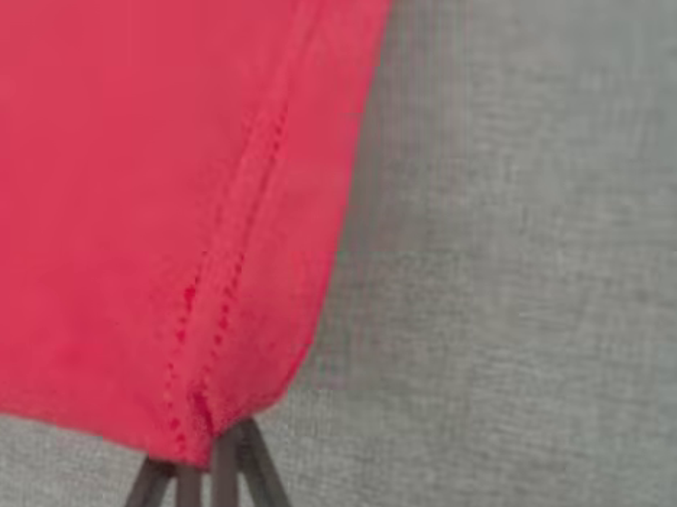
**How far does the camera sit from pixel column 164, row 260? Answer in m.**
0.145

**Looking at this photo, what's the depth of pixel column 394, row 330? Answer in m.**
0.159

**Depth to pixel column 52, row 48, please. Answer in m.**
0.166

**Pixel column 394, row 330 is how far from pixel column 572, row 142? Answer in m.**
0.052

